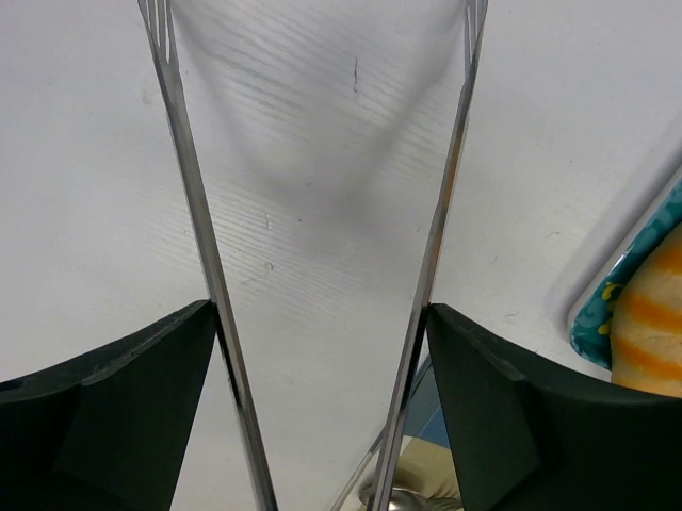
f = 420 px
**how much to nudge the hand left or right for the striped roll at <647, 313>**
Right: 7.1 inches.

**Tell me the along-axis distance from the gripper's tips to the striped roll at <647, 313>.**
Around 1.7 inches.

